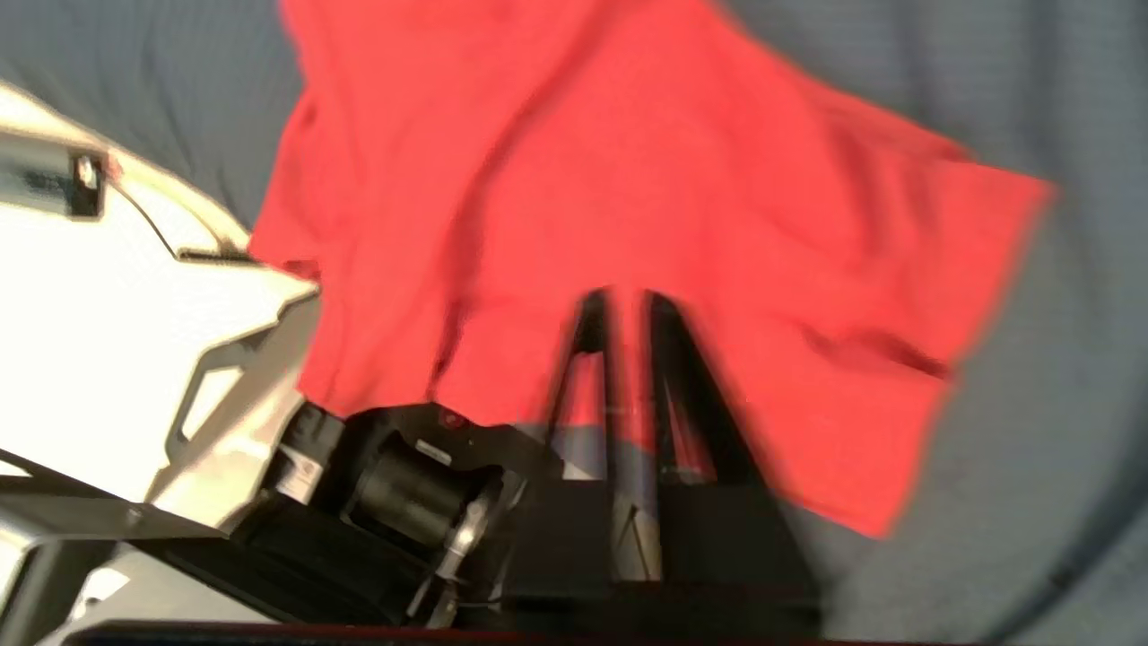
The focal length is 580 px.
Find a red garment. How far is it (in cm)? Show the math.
Position in the image: (543, 151)
Endpoints: (279, 152), (988, 313)
Size in the image = sqrt((988 - 279)^2 + (313 - 152)^2) = 727 px
Physical size: about 29.2 cm
Distance from the camera = focal length * physical size / size in the image = 580 * 29.2 / 727 = 23.3 cm
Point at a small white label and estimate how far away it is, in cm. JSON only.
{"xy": [424, 447], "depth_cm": 62.1}
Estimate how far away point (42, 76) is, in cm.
29.5
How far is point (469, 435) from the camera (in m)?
0.604
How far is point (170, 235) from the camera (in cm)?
86.8
